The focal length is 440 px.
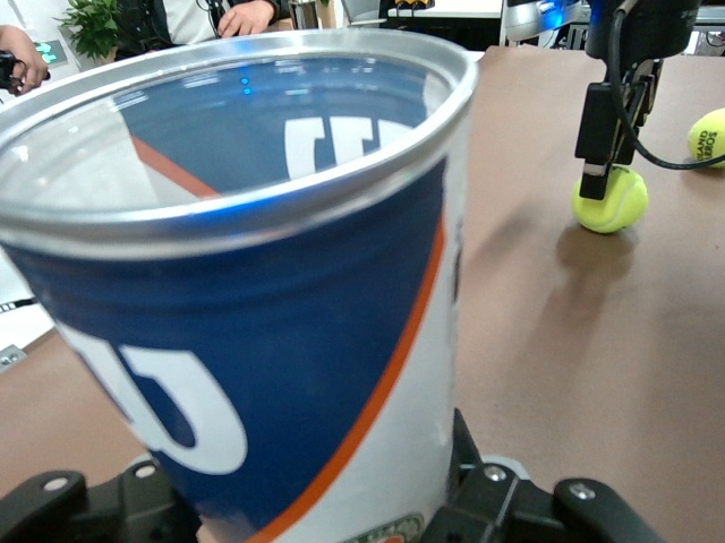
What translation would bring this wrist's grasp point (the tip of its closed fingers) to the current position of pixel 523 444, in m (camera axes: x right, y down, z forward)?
(0.110, 0.044, 0.112)

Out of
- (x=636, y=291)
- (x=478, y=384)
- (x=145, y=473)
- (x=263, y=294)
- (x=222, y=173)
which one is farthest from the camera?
(x=636, y=291)

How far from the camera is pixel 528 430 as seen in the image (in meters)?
0.284

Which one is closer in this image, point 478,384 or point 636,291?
point 478,384

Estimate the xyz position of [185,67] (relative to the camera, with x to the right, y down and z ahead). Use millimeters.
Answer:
(-53, -61, 128)

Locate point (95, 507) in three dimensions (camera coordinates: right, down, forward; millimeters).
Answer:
(-64, 55, 103)

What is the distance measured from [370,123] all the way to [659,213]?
470mm

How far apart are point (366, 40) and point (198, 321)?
93 millimetres

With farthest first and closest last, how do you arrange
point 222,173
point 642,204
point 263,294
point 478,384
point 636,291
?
point 642,204, point 636,291, point 478,384, point 222,173, point 263,294

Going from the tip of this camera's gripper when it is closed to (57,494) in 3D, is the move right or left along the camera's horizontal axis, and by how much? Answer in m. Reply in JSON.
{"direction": "left", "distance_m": 0.060}

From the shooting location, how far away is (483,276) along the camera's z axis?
41.0cm

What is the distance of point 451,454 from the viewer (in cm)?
12.1

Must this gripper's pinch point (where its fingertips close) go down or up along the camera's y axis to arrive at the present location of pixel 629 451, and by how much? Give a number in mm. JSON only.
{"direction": "down", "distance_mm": 46}

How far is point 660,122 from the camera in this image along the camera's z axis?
668 millimetres

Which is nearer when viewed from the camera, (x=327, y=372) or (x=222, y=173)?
(x=327, y=372)

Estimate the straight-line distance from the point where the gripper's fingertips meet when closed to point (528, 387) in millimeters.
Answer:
193

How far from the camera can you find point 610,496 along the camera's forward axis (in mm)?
102

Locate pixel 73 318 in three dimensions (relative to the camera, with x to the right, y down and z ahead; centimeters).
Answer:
(-4.9, 0.7, 7.2)

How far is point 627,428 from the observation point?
0.916 feet

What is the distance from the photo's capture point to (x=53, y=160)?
0.106 meters

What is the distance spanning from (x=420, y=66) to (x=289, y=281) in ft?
0.240

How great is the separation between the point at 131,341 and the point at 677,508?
0.963 ft

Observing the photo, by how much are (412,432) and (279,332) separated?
0.146 feet

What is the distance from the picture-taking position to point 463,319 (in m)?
0.369

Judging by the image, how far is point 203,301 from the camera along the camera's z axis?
68 millimetres

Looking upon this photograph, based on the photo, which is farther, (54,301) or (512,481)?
(512,481)

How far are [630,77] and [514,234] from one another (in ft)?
0.560
